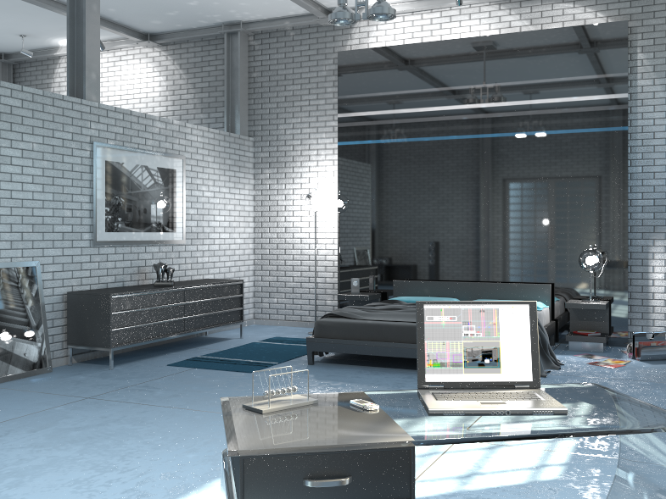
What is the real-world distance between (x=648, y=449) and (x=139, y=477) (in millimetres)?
2468

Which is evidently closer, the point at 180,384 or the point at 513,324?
the point at 513,324

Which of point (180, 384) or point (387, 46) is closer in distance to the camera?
point (180, 384)

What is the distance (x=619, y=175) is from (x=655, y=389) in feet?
9.52

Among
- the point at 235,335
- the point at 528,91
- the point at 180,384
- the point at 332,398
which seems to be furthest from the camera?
the point at 235,335

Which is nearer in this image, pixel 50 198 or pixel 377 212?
pixel 50 198

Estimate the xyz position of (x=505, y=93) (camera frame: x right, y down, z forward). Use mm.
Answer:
(1959, -1776, 8496)

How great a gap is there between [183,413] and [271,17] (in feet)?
20.0

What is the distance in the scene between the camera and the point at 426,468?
12.9 ft

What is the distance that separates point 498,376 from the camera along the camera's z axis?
2321 millimetres

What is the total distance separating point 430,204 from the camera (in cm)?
889

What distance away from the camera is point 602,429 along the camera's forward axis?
75.3 inches

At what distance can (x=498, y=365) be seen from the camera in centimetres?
233

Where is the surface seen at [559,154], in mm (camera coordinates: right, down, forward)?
(2503, -1050, 8260)

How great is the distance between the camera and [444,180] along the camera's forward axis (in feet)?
28.9

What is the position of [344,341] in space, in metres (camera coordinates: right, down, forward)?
(0.10, 0.83, 6.80)

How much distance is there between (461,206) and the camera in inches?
344

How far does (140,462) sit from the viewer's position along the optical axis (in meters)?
4.03

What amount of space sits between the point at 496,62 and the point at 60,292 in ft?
17.4

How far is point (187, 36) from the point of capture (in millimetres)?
10223

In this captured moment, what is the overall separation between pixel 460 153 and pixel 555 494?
5.69 metres

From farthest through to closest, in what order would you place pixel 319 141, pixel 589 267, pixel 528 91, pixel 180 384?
pixel 319 141 > pixel 528 91 > pixel 589 267 > pixel 180 384

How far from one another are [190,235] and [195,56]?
9.92 ft
